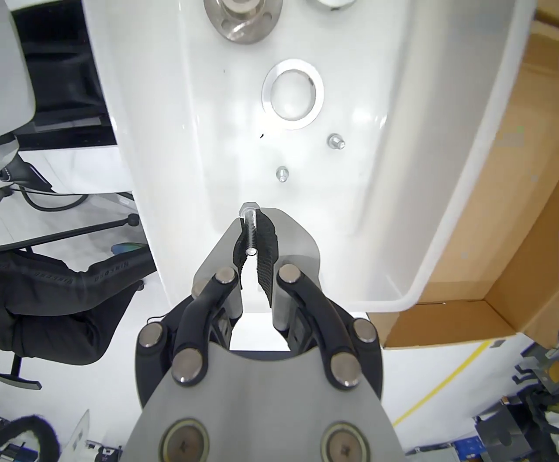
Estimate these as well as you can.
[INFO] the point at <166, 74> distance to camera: 0.17 meters
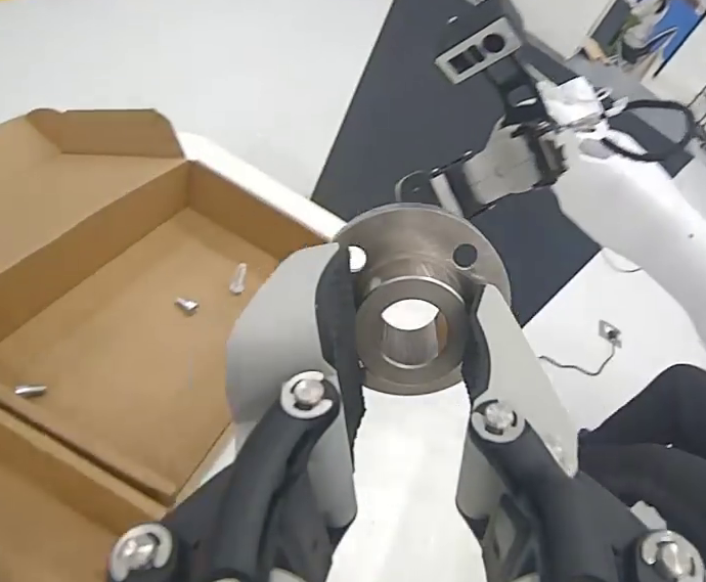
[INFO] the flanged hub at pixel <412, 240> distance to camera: 0.13 meters
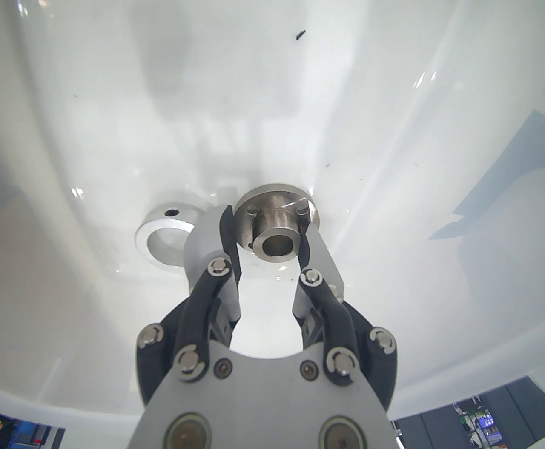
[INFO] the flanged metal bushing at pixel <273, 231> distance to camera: 0.12 meters
